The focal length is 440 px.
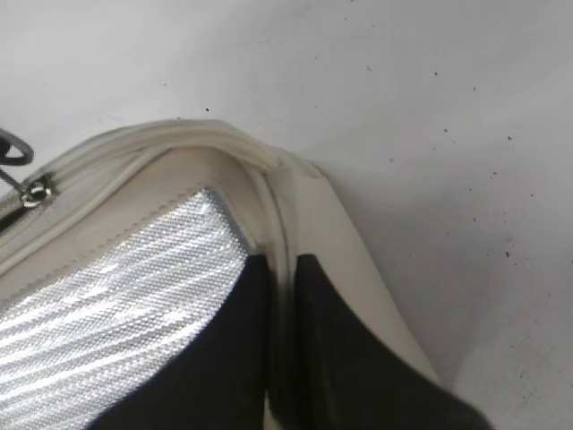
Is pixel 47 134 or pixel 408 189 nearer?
pixel 408 189

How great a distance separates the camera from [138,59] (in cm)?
27.2

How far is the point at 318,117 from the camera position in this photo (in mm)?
244

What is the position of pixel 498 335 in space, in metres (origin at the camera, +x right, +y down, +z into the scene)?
(0.106, 0.069, 0.223)

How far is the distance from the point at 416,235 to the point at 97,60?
0.221 m

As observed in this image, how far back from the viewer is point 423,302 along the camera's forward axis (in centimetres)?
23.2

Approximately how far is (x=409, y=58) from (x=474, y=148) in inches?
2.28

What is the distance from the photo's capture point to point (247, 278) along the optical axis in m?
0.102

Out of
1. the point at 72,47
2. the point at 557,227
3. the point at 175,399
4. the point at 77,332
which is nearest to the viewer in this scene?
the point at 175,399

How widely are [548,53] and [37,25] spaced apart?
0.303 metres

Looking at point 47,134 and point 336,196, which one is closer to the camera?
point 336,196

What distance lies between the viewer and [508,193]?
0.222 m

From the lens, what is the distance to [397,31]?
0.235 metres

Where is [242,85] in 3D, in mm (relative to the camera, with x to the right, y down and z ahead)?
(-27, -66, 255)

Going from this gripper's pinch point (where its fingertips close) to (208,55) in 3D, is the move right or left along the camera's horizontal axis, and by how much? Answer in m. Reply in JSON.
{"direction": "left", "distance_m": 0.046}

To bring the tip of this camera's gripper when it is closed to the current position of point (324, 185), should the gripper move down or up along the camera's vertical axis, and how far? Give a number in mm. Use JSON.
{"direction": "up", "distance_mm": 33}

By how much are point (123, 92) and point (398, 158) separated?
0.172 meters

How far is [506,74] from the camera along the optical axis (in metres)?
0.222

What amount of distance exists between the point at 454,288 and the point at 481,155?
2.73 inches

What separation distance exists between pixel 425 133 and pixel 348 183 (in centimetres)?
4.7

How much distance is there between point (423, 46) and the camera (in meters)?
0.231

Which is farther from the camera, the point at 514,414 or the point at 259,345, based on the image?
the point at 514,414

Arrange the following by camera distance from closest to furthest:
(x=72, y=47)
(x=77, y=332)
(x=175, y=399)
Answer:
(x=175, y=399) → (x=77, y=332) → (x=72, y=47)

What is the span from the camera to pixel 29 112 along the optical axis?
29.0 cm

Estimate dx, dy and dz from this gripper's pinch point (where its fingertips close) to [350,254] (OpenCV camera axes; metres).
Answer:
(0.034, 0.005, 0.113)

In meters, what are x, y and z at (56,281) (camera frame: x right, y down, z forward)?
(-0.088, 0.031, 0.167)

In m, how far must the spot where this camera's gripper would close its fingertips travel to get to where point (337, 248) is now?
0.114
